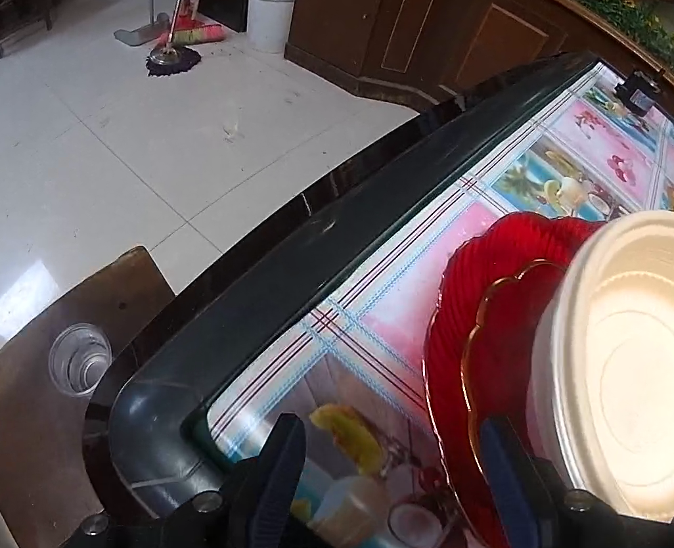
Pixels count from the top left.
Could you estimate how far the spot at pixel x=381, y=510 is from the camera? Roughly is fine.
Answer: Somewhere near 6 in.
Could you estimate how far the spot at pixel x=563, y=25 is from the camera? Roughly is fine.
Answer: Somewhere near 39 in.
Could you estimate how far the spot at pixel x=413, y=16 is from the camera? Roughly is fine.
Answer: Somewhere near 50 in.
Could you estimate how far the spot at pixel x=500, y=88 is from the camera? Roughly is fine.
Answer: Somewhere near 14 in.
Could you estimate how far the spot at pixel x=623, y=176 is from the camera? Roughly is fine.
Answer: Somewhere near 13 in.
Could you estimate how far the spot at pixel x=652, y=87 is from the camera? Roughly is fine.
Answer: Somewhere near 16 in.
